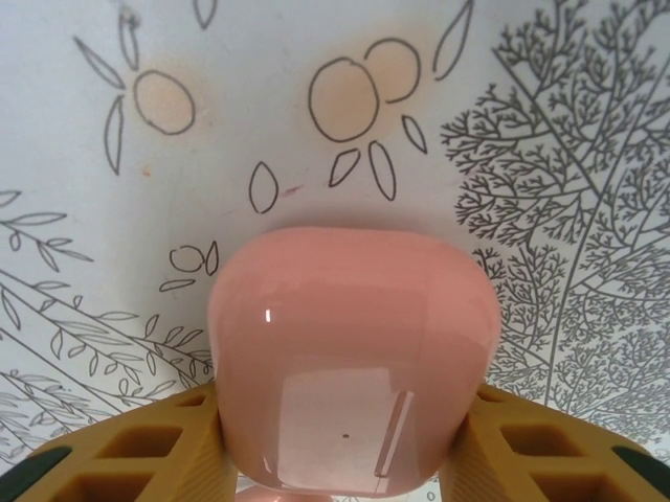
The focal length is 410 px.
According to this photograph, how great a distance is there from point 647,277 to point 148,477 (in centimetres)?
9.1

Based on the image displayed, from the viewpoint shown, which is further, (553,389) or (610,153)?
(553,389)

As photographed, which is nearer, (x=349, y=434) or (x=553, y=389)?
(x=349, y=434)

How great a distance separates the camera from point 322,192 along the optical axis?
0.064m

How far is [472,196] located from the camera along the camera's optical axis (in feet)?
0.214

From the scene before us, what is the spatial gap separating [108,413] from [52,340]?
0.085 feet

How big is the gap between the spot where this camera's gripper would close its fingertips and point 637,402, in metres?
0.074

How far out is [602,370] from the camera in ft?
0.304

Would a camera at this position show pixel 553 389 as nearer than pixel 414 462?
No

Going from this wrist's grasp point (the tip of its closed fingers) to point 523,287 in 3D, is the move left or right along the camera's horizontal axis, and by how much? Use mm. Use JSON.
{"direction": "right", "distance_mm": 35}

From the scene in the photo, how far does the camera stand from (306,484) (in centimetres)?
7.7

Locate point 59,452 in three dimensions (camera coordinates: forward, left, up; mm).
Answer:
(63, 42, -31)

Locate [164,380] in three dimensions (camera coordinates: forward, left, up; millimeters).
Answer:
(90, 38, -29)

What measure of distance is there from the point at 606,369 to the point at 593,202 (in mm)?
48

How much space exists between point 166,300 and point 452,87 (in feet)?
0.198

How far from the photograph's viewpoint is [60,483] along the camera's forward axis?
0.183 feet

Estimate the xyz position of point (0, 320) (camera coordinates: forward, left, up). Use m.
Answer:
(0.078, 0.064, -0.014)

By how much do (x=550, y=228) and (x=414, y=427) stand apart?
0.040m

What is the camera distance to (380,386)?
0.203 ft

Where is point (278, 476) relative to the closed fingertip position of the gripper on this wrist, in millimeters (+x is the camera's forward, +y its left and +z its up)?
(-18, 11, -8)

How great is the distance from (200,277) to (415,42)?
5.1 cm

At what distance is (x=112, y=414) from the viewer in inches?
3.84

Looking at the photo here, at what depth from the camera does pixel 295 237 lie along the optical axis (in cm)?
6.1

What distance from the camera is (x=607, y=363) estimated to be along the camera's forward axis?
0.091 metres
